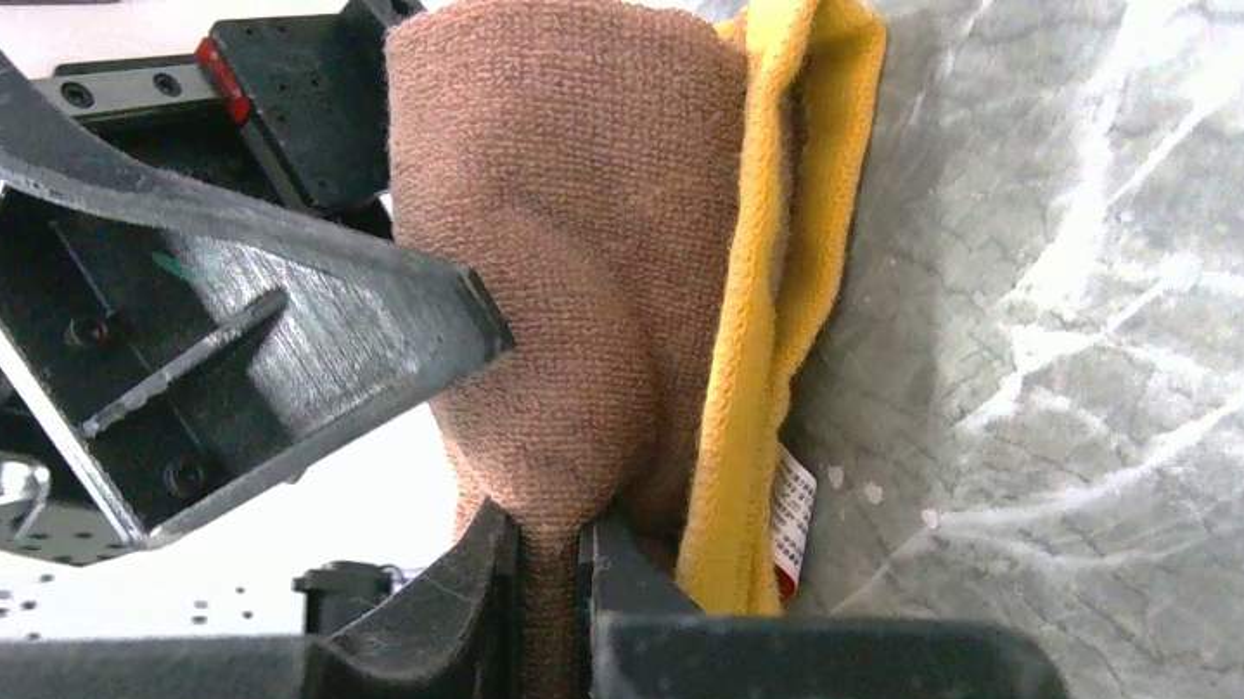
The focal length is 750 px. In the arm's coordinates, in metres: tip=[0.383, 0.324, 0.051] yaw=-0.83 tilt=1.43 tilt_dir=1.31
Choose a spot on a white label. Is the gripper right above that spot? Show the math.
White label: at (793, 497)
Going straight down, the gripper lands at: (565, 505)
Gap right in the picture ≈ 0.017 m
Gap up in the picture ≈ 0.001 m
Picture right, in the arm's axes = (cos(yaw), sin(yaw)) = (cos(-0.83), sin(-0.83)) = (0.675, -0.738)
Picture up, in the arm's axes = (-sin(yaw), cos(yaw)) = (0.738, 0.675)
Move = gap right × picture right + gap up × picture up = 0.017 × (0.675, -0.738) + 0.001 × (0.738, 0.675) = (0.012, -0.012) m
Target = tip + move = (0.383, 0.324) + (0.012, -0.012) = (0.395, 0.312) m
Length of the move = √(0.012² + (-0.012)²) = 0.017 m
Lined up (within 0.02 m)? 0.017 < 0.02, so yes
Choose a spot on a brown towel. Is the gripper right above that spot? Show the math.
Brown towel: at (568, 99)
Going straight down, the gripper lands at: (565, 505)
Gap right in the picture ≈ 0.041 m
Gap up in the picture ≈ 0.061 m
Picture right, in the arm's axes = (cos(yaw), sin(yaw)) = (cos(-0.83), sin(-0.83)) = (0.675, -0.738)
Picture up, in the arm's axes = (-sin(yaw), cos(yaw)) = (0.738, 0.675)
Move = gap right × picture right + gap up × picture up = 0.041 × (0.675, -0.738) + 0.061 × (0.738, 0.675) = (0.073, 0.011) m
Target = tip + move = (0.383, 0.324) + (0.073, 0.011) = (0.456, 0.335) m
Length of the move = √(0.073² + 0.011²) = 0.074 m
Lined up (within 0.02 m)? 0.074 ≥ 0.02, so no
